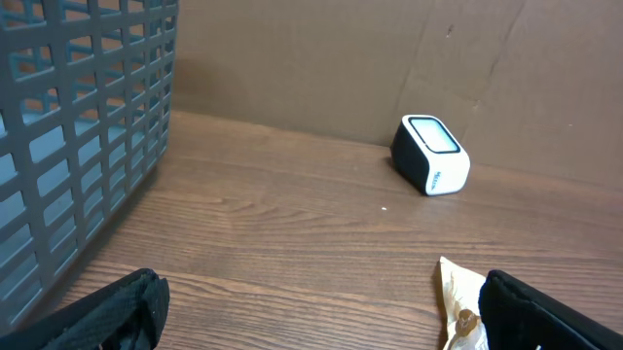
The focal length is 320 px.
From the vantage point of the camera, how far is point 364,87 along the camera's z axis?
583mm

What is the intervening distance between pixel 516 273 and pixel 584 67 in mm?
426

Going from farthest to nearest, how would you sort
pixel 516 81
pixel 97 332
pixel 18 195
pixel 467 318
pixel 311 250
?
pixel 516 81 → pixel 311 250 → pixel 467 318 → pixel 18 195 → pixel 97 332

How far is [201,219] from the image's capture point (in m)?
0.355

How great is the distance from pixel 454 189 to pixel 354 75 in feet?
0.861

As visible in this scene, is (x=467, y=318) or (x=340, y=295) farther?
(x=340, y=295)

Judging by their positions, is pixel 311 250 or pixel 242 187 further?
pixel 242 187

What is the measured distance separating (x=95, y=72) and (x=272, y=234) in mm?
223

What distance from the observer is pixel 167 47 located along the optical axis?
0.332 metres

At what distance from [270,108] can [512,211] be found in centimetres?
45.4

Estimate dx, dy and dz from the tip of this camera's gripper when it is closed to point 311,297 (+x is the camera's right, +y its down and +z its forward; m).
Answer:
(0.000, 0.078, 0.195)

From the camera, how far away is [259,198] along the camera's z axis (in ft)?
1.336

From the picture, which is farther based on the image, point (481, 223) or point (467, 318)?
point (481, 223)

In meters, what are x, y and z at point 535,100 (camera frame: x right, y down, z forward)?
(0.414, -0.140, 0.580)

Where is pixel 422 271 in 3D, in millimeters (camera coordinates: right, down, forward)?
(121, 104, 344)

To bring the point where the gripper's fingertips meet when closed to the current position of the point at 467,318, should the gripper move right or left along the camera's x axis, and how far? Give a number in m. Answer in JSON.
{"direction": "right", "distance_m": 0.129}

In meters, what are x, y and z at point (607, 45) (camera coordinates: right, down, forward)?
(0.497, -0.221, 0.528)

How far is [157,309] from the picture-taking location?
9.1 centimetres

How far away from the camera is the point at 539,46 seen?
1.751 feet

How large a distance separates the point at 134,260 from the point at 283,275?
0.139 m

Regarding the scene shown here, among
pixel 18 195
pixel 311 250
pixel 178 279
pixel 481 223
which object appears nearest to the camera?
pixel 18 195

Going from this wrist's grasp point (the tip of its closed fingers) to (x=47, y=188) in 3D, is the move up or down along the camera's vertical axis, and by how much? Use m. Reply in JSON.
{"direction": "up", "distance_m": 0.026}

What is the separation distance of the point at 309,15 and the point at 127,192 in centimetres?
40.5

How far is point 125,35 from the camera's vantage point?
233 millimetres

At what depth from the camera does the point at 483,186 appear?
55.6 centimetres

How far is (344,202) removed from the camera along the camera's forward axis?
1.423 ft

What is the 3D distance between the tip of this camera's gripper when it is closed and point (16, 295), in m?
0.194
